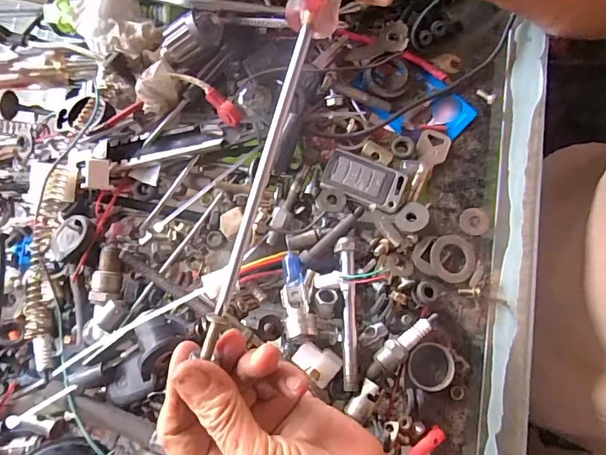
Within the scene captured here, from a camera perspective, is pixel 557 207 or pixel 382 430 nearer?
pixel 382 430

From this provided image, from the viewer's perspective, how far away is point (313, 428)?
0.235 m

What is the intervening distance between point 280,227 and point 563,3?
0.258 m

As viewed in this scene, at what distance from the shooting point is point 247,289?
11.83 inches

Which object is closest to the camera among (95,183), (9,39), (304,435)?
(304,435)

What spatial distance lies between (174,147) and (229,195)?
0.051 metres

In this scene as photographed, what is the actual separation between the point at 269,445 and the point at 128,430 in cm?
12.4

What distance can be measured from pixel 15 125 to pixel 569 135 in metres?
1.286

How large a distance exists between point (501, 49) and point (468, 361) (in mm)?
237

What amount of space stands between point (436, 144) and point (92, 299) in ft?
0.867

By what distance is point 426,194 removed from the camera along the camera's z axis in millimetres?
325

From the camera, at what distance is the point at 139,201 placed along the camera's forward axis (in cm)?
32.5

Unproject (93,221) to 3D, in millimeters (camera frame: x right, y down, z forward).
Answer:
(-149, -4, 317)

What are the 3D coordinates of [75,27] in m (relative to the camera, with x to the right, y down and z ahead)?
(-0.165, -0.145, 0.323)

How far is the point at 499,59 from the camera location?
346 mm

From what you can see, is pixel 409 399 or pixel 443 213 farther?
pixel 443 213

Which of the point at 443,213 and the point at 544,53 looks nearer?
the point at 443,213

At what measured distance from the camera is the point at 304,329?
274 mm

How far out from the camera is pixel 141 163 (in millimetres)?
316

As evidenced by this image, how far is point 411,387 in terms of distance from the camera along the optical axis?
0.288 metres

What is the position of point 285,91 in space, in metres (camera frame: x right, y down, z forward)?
(-0.009, -0.068, 0.222)

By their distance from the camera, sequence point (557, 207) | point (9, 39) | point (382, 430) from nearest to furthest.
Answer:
point (382, 430) < point (9, 39) < point (557, 207)

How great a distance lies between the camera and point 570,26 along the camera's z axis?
13.39 inches
